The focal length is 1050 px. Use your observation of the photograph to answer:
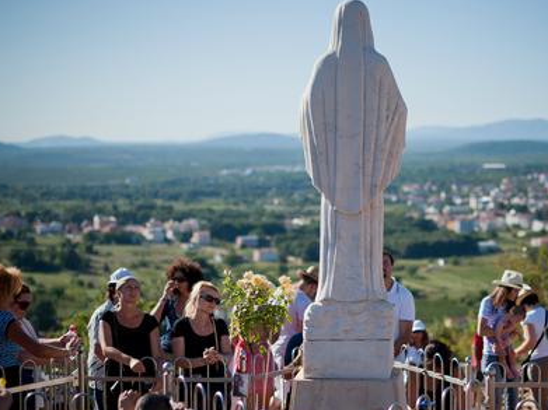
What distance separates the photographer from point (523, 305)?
11.1m

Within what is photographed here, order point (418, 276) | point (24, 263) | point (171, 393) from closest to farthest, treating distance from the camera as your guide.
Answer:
point (171, 393) → point (24, 263) → point (418, 276)

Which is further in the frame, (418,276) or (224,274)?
(418,276)

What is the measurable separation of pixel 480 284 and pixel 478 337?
210 ft

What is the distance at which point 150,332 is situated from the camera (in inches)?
370

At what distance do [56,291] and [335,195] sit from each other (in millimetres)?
49593

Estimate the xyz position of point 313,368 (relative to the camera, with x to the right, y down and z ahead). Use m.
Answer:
(0.32, 1.33, 8.48)

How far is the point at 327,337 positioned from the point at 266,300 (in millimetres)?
1975

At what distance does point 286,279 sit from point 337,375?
256 centimetres

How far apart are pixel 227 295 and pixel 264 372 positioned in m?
1.13

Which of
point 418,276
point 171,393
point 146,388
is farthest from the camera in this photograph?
point 418,276

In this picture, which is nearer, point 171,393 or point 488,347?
point 171,393

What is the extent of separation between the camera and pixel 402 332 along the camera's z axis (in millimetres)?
10517

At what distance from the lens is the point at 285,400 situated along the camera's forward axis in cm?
961

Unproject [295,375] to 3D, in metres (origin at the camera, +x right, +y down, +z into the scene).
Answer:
(0.19, 1.52, 9.30)

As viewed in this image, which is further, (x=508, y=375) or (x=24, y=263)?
(x=24, y=263)

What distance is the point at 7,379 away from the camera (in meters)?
8.45

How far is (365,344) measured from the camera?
840 centimetres

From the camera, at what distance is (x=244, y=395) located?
368 inches

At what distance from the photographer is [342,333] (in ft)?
27.6

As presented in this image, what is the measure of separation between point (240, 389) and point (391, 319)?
5.32ft

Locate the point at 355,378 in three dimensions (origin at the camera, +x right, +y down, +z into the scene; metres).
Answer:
(0.66, 1.40, 8.40)

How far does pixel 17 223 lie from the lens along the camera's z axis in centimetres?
7787
